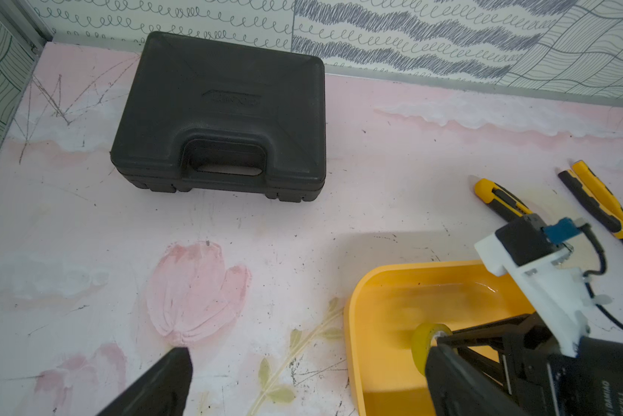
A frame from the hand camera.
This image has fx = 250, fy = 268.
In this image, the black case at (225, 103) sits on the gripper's left.
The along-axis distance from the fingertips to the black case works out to 26 cm.
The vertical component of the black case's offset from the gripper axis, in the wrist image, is 7 cm up.
